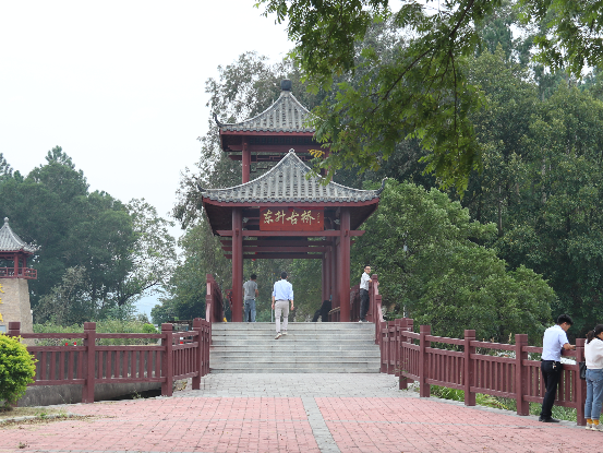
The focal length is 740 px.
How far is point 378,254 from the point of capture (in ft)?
87.2

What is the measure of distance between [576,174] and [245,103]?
623 inches

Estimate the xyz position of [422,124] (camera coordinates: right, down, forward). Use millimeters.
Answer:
(1341, -1123, 8186)

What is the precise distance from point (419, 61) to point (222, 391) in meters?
7.43

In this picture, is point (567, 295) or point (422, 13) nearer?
point (422, 13)

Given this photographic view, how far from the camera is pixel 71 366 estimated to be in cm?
1196

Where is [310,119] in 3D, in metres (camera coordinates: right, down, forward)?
(0.10, -1.27, 8.82)

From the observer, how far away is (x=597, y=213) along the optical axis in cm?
3282

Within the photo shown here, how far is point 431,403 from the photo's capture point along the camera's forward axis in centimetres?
1250

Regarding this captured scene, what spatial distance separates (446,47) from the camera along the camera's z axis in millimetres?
8142

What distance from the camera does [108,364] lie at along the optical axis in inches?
486

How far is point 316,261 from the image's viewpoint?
33.3 m

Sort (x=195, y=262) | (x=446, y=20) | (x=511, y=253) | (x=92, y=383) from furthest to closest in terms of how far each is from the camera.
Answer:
(x=195, y=262), (x=511, y=253), (x=92, y=383), (x=446, y=20)

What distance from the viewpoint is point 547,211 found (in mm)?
32590

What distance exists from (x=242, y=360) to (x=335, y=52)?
1155cm

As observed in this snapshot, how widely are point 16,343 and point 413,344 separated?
7161 mm

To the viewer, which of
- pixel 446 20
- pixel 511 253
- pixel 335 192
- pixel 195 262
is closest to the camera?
pixel 446 20

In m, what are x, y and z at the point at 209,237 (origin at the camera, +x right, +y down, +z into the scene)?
(-4.34, 0.52, 35.36)

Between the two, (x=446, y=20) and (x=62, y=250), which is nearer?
(x=446, y=20)

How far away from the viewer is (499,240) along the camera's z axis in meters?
32.4

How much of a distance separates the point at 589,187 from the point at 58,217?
145 feet

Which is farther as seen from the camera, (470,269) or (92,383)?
(470,269)

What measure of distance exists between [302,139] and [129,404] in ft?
51.4
